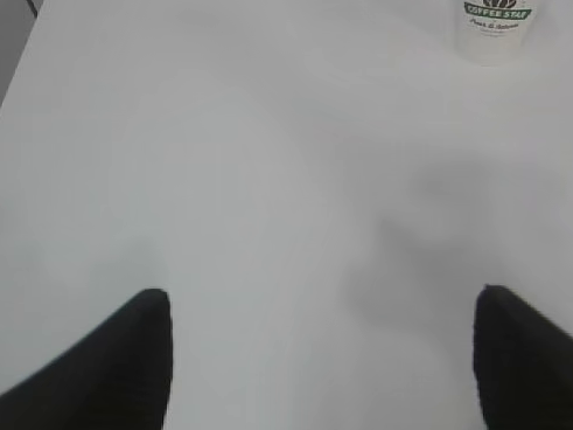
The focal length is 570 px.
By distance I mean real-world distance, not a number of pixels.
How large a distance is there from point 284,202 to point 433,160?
0.411ft

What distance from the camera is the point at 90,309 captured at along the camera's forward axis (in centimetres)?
39.3

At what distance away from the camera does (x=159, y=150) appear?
0.472 m

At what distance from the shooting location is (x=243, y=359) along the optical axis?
366 mm

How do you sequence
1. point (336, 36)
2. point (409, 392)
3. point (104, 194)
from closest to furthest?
point (409, 392) < point (104, 194) < point (336, 36)

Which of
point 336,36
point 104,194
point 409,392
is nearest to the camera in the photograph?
point 409,392

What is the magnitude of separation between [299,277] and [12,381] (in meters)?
0.188

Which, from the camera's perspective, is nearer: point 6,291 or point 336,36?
point 6,291

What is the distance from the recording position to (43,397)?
0.081 meters

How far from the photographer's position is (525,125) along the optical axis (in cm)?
46.8

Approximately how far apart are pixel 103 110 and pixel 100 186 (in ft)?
0.282

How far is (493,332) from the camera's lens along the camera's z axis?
0.345ft

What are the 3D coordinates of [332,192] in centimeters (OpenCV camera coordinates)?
(3.5, -1.7, 43.8)

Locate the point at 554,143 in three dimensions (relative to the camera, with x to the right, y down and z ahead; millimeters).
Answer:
(218, -58, 456)

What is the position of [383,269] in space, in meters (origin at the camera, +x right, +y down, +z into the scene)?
(0.067, 0.037, 0.397)

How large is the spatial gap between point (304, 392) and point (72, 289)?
6.78 inches

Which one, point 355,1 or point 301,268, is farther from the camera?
point 355,1

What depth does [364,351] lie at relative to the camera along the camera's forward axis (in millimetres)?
364

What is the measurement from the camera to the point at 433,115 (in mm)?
480

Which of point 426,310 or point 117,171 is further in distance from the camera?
point 117,171

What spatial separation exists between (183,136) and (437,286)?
9.36 inches

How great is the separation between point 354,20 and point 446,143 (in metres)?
0.178

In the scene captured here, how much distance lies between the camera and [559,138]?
0.458m
